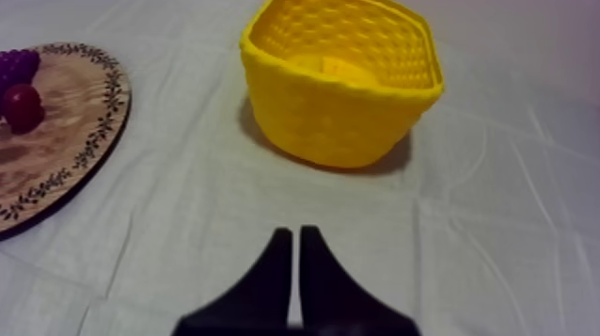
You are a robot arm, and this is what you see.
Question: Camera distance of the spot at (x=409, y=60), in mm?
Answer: About 397 mm.

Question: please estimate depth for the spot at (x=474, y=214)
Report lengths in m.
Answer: About 0.344 m.

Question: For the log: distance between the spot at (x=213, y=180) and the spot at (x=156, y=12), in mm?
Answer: About 348 mm.

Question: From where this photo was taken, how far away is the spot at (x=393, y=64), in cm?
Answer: About 42.9 cm.

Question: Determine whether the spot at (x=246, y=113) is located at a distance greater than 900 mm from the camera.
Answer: No.

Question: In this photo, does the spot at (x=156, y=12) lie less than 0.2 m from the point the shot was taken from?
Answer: No.

